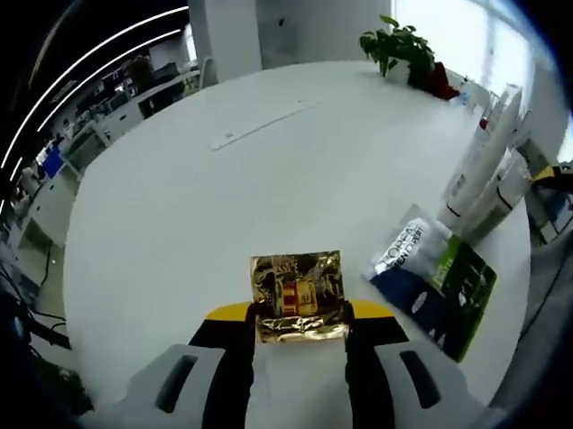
Operator: Who's farther from the camera here, the spot at pixel column 238, row 203 or the spot at pixel column 235, row 62?
Robot: The spot at pixel column 235, row 62
Operator: Pick the nearer of the spot at pixel column 180, row 187 and the spot at pixel column 235, row 119.
Robot: The spot at pixel column 180, row 187
Operator: Find the distance between the spot at pixel column 281, row 52 and the camera. Give it in millimeters. A rough figure will do.
Robot: 2298 millimeters
Operator: For this image, determine the depth of the spot at pixel column 447, row 171. Give it in millimeters. A rough figure will do.
Robot: 233 millimeters
Operator: Could you estimate how far the spot at pixel column 279, row 216 is from the camera? Give it in millimeters. A rough figure will do.
Robot: 206 millimeters
